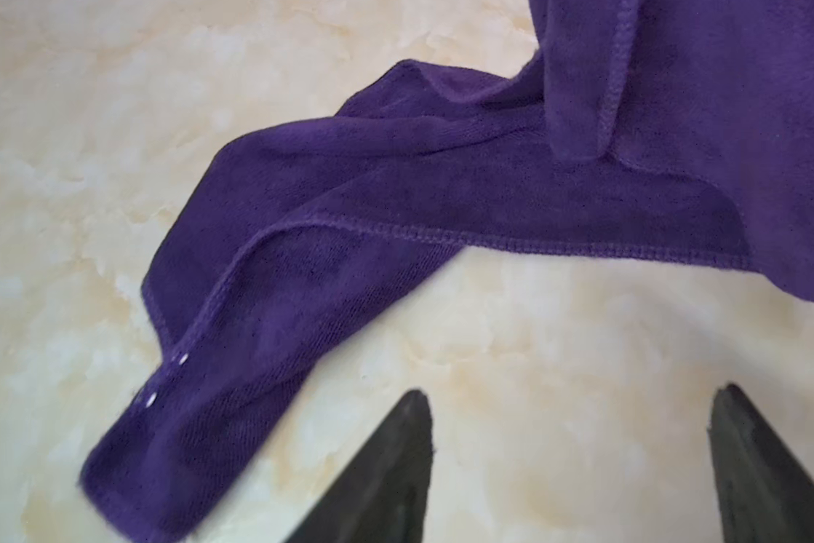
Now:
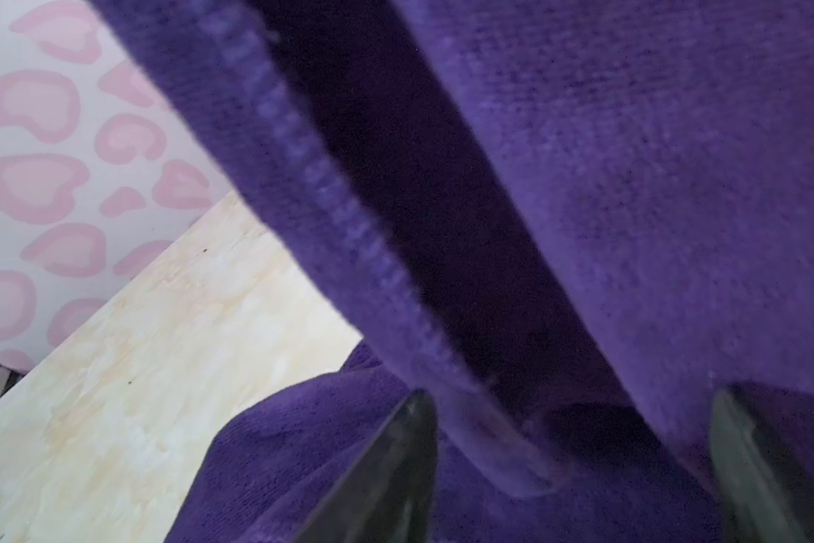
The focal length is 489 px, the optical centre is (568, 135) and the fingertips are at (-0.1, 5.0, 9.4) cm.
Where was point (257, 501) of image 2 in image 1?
[281, 197]
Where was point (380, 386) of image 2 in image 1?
[403, 134]
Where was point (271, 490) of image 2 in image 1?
[293, 192]
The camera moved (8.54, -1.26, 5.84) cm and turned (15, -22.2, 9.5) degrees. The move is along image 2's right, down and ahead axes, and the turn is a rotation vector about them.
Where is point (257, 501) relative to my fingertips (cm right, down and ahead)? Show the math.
Match in image 1: (281, 197)
Lens distortion: small
Without the rotation = (281, 197) rotated by (-15, 22.2, -9.5) degrees = (509, 348)
Disparity in x = 509 − 257 = 252 px
Pixels from centre = 509 − 568 = -59 px
Depth = (focal length × move right − pixels from centre × move ahead) / disparity = (489 × 8.54 − (-59) × 5.84) / 252 = (4176.06 − (-344.56)) / 252 = 4520.62 / 252 = 17.9 cm
Right of the camera ≈ -11.5 cm
Down from the camera ≈ 12.5 cm
Offset = (right, down, depth) − fingertips = (-11.5, 12.5, 17.9) − (-0.1, 5.0, 9.4) = (-11.4, 7.5, 8.5) cm
Is that point where the fingertips would close? no
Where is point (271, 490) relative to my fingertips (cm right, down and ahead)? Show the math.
Match in image 1: (293, 192)
Lens distortion: small
Without the rotation = (293, 192) rotated by (-15, 22.2, -9.5) degrees = (518, 342)
Disparity in x = 518 − 271 = 247 px
Pixels from centre = 518 − 568 = -50 px
Depth = (focal length × move right − pixels from centre × move ahead) / disparity = (489 × 8.54 − (-50) × 5.84) / 247 = (4176.06 − (-292)) / 247 = 4468.06 / 247 = 18.1 cm
Right of the camera ≈ -11.0 cm
Down from the camera ≈ 12.3 cm
Offset = (right, down, depth) − fingertips = (-11.0, 12.3, 18.1) − (-0.1, 5.0, 9.4) = (-10.9, 7.3, 8.7) cm
Is that point where the fingertips would close? no
